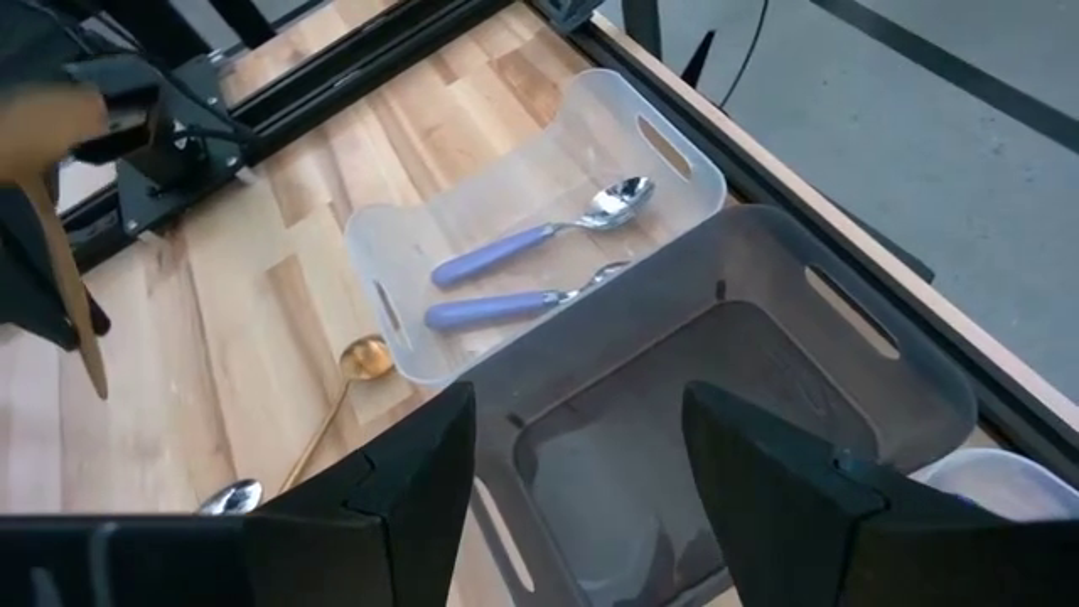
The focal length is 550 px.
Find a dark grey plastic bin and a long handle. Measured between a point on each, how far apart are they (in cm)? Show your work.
Dark grey plastic bin: at (713, 314), depth ≈ 33.0 cm
Long handle: at (466, 267), depth ≈ 38.7 cm
Difference across the image ≈ 16.0 cm
Depth difference = 38.7 − 33.0 = 5.7 cm
Straight-line distance = √(difference across the image² + depth difference²) = √(16.0² + 5.7²) = 17.0 cm
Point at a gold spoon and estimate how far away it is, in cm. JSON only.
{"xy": [365, 363], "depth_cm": 38.1}
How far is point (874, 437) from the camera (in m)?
0.28
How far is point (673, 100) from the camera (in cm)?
39.4
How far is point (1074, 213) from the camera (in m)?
1.10
